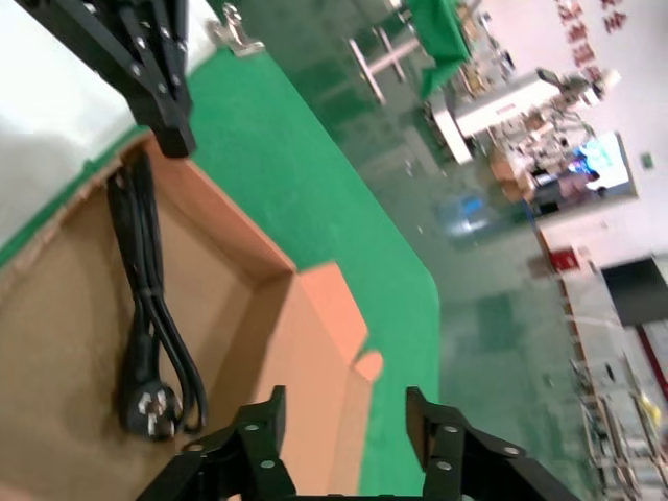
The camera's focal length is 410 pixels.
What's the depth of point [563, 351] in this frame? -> It's 480.0 cm away.
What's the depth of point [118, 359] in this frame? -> It's 29.1 cm away.
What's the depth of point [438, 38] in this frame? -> It's 281.9 cm away.
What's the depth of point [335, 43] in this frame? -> It's 293.8 cm away.
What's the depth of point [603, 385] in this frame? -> It's 463.2 cm away.
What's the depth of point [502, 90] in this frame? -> It's 376.5 cm away.
